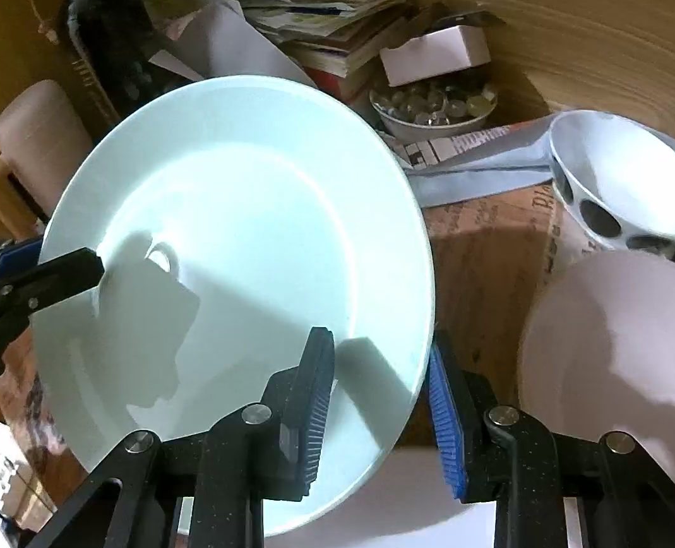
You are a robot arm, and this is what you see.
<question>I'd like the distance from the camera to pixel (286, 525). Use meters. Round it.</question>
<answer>around 0.11 m</answer>
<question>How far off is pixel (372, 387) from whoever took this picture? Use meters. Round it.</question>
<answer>around 0.12 m</answer>
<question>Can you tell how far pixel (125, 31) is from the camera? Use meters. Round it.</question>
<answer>around 0.21 m</answer>
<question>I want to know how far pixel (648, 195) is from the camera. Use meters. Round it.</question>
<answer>around 0.24 m</answer>
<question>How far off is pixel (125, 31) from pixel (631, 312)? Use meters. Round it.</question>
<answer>around 0.38 m</answer>
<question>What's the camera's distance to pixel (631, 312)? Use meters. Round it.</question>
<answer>around 0.18 m</answer>
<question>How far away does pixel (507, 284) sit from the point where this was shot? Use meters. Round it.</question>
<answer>around 0.23 m</answer>
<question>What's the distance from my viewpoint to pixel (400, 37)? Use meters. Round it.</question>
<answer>around 0.25 m</answer>
